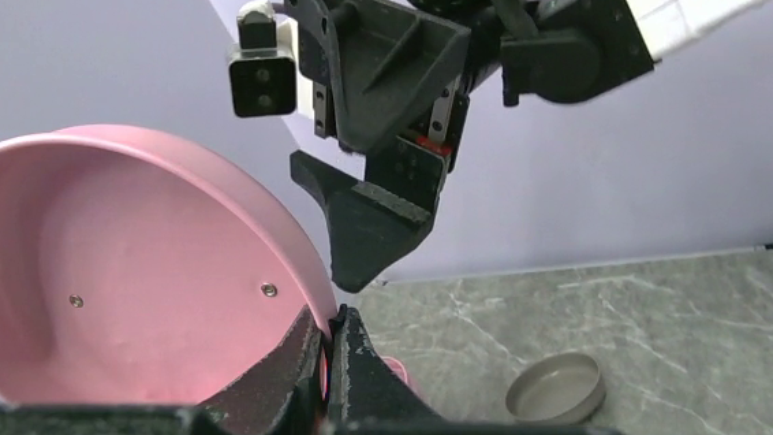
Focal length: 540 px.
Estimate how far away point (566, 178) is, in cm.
75.1
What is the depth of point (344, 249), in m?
0.28
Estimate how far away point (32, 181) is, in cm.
14.1
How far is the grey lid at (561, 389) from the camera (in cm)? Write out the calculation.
Actual size ≈ 10.5 cm
Endpoints: (510, 389), (605, 389)
Size in pixels = 605 - 510 = 95 px
Depth = focal length × actual size / size in pixels = 540 × 10.5 / 95 = 59.7 cm
